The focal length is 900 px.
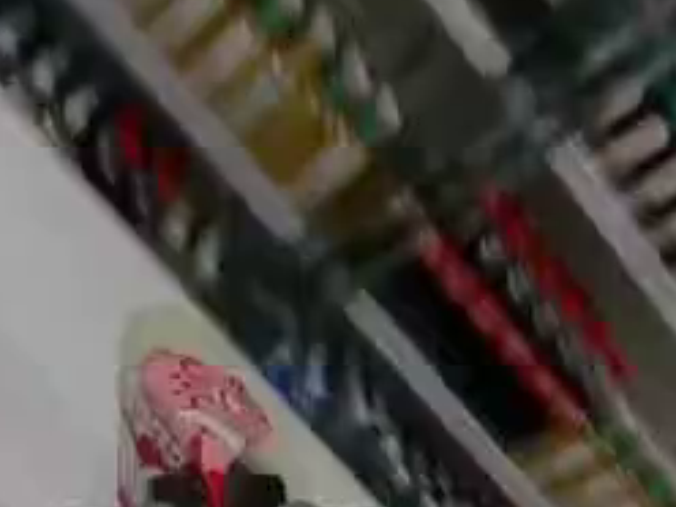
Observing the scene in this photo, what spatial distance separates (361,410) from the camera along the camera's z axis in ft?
4.770

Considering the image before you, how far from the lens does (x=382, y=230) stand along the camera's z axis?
122.3 cm

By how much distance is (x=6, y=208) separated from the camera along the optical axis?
437 millimetres

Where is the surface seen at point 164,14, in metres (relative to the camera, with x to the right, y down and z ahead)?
(-0.236, -0.323, 1.201)

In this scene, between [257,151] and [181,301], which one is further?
[257,151]

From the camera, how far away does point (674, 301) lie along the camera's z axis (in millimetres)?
1439

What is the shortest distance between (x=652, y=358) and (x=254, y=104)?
100.9 centimetres

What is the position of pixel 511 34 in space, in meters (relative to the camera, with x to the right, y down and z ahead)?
(0.229, -0.302, 1.313)

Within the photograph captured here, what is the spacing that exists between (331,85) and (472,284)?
0.367 metres

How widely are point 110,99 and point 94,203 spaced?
0.893 metres

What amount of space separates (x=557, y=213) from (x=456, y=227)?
360 mm

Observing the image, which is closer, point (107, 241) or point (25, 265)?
point (25, 265)

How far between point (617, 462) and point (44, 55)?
1107 millimetres

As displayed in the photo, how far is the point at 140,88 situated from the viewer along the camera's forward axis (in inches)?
55.64

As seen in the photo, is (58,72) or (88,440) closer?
(88,440)

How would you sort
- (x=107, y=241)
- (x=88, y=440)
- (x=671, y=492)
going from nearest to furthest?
(x=88, y=440) < (x=107, y=241) < (x=671, y=492)

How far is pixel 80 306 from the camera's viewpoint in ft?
1.452

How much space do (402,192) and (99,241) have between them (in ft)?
2.533

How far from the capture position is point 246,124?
1.272m

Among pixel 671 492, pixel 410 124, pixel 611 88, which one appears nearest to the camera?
pixel 611 88

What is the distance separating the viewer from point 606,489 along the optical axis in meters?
1.554

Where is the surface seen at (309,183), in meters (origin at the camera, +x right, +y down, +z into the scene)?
(-0.047, -0.100, 1.309)

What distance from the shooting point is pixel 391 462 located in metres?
1.489
